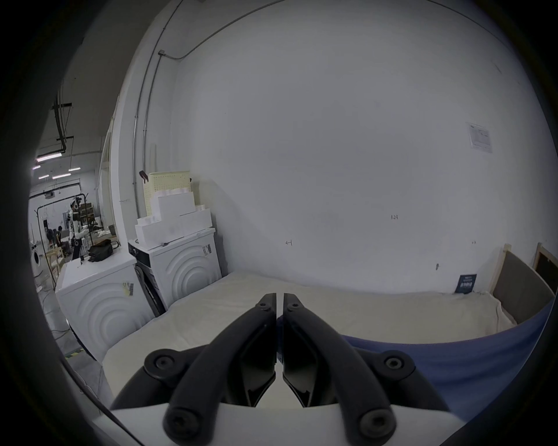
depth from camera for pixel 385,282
832 millimetres.
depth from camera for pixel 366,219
833 millimetres.
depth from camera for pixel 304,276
1086 millimetres.
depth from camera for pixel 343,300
813 millimetres.
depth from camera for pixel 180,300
827 millimetres.
